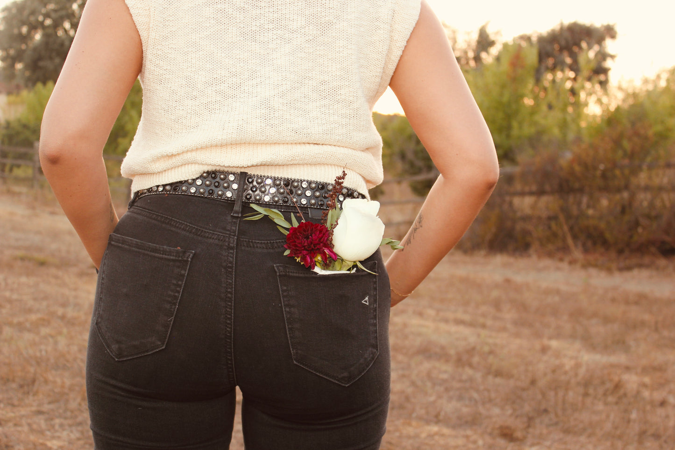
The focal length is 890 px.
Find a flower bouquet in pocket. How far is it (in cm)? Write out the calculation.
Location: (332, 234)
Edges: (244, 217), (400, 242)
Size in the image = sqrt((400 - 244)^2 + (242 - 217)^2) = 158 px
True size ≈ 18.4 cm
Distance = focal length * true size / size in the image = 890 * 18.4 / 158 = 103.6 cm
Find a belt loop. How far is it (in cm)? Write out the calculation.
Location: (239, 194)
Edges: (236, 216), (243, 171)
Size in the image = sqrt((243 - 236)^2 + (216 - 171)^2) = 46 px
True size ≈ 5.4 cm
Distance = focal length * true size / size in the image = 890 * 5.4 / 46 = 104.5 cm
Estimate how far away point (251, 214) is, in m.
1.038
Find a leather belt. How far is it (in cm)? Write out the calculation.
Location: (254, 190)
Edges: (137, 192), (364, 196)
Size in the image = sqrt((364 - 137)^2 + (196 - 192)^2) = 227 px
True size ≈ 27.0 cm
Distance = focal length * true size / size in the image = 890 * 27.0 / 227 = 105.9 cm
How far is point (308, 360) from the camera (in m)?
1.020
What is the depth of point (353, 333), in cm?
103.2
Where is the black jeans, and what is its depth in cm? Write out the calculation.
Location: (232, 336)
Edges: (96, 300), (388, 379)
Size in the image = sqrt((388 - 96)^2 + (379 - 300)^2) = 302 px
True size ≈ 35.1 cm
Distance = focal length * true size / size in the image = 890 * 35.1 / 302 = 103.4 cm
